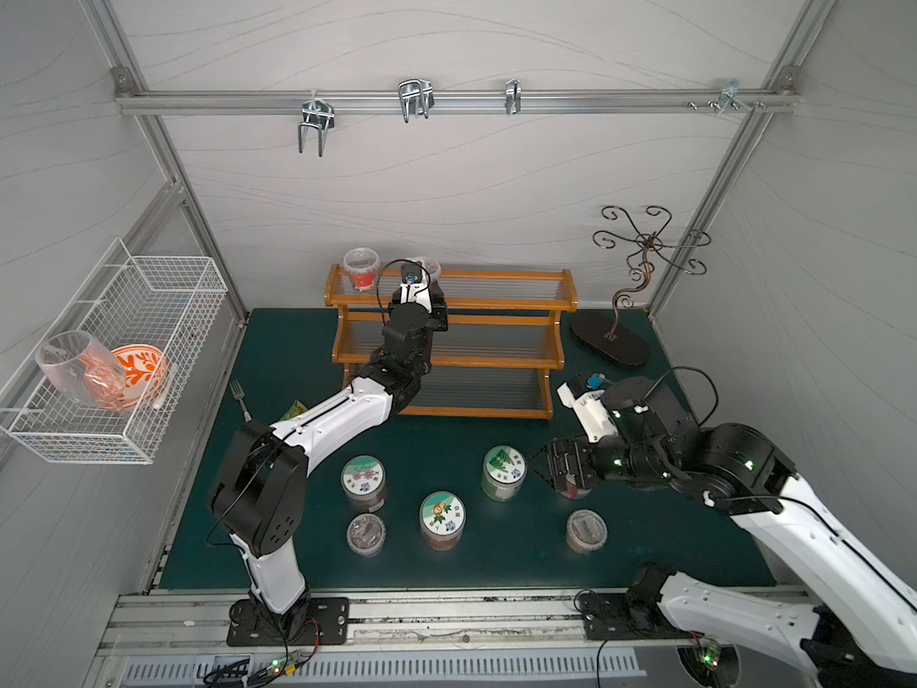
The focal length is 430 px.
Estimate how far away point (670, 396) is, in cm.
46.9
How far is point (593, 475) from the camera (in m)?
0.563
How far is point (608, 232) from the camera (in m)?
0.953
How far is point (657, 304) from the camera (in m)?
1.238
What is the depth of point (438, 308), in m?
0.742
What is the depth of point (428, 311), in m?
0.748
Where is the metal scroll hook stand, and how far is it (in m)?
(640, 263), 0.862 m
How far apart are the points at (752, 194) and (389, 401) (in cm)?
89.3
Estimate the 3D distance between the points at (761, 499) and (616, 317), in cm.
76.4
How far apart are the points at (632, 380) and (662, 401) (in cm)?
5.0
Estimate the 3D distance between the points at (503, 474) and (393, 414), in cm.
30.3
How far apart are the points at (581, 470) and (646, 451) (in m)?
0.085
